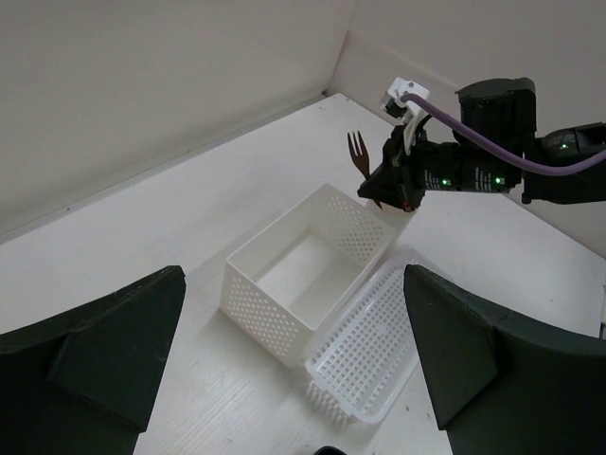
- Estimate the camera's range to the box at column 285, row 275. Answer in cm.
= 51.5
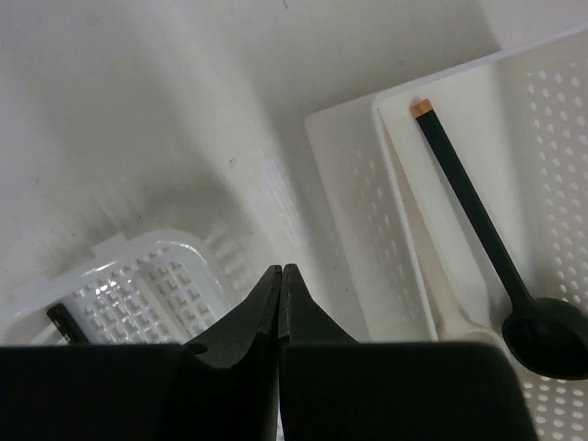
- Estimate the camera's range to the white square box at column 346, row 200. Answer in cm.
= 20.9
